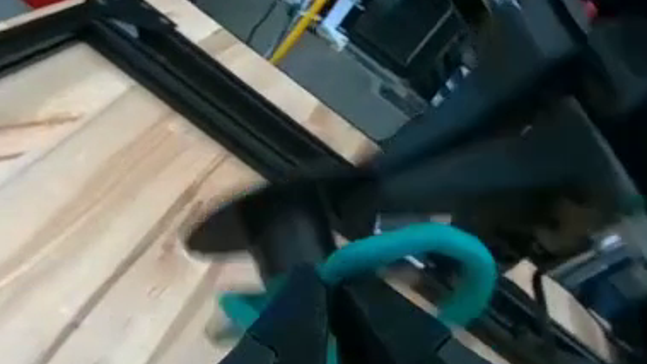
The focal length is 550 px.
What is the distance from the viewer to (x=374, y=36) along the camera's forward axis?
3.276m

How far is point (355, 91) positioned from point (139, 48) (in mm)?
2419

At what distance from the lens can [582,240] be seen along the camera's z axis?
0.176 meters

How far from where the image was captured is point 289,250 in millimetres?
165

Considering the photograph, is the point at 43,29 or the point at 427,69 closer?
the point at 43,29

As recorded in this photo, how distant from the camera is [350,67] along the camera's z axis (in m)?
2.990

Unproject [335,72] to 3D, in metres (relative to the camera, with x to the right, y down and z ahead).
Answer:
(0.051, -0.547, 2.811)

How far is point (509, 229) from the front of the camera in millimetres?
191

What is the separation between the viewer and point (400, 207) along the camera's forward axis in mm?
178

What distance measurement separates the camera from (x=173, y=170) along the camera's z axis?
1.262ft

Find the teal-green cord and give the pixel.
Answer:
(359, 255)

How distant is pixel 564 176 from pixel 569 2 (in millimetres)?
57

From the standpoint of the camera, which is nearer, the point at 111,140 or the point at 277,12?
the point at 111,140

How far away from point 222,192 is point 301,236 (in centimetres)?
24.5

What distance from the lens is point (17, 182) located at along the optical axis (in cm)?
29.8

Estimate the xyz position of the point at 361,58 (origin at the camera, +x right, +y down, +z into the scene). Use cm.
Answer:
(20.0, -68.8, 315.7)

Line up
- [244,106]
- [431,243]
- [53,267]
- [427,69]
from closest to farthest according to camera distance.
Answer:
[431,243] < [53,267] < [244,106] < [427,69]

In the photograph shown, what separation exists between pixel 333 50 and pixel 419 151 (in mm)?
2902
